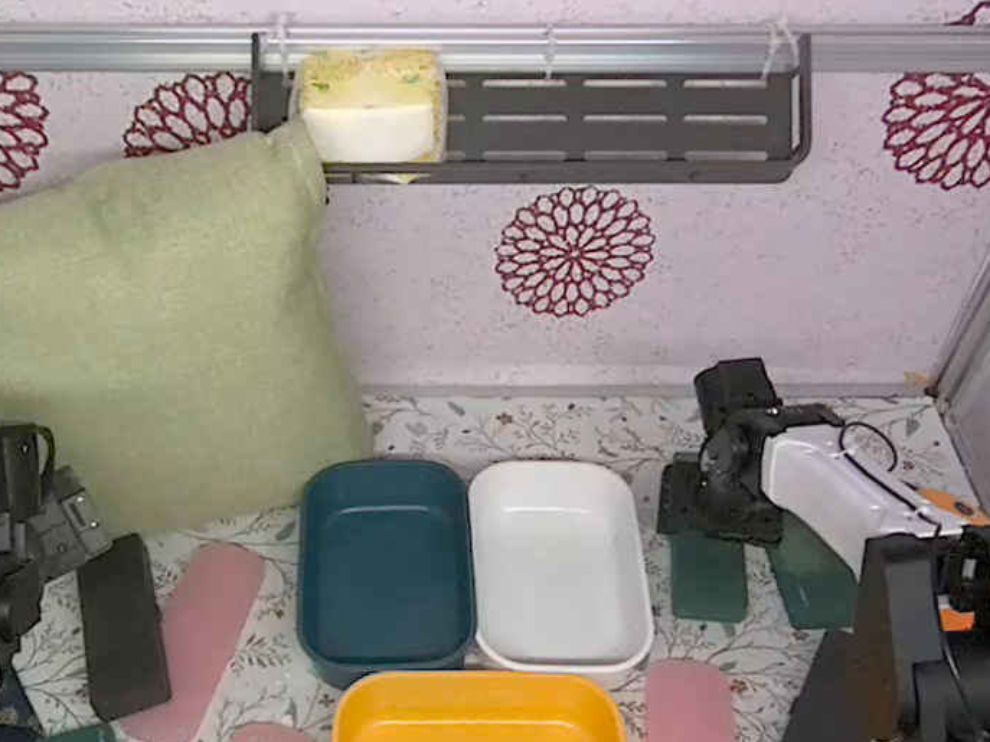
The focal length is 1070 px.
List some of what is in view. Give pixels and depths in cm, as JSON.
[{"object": "yellow white sponge", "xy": [372, 104], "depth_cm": 91.7}]
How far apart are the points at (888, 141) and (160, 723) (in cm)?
89.5
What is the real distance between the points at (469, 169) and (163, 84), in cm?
29.9
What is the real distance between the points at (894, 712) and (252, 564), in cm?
64.0
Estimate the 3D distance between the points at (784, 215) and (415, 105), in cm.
44.0
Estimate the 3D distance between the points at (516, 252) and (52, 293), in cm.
51.0
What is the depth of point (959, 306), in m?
1.197
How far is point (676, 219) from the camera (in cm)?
112.0
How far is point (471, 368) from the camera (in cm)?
126.6
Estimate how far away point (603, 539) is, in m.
1.106
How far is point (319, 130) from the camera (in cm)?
93.1
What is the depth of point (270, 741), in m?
0.949
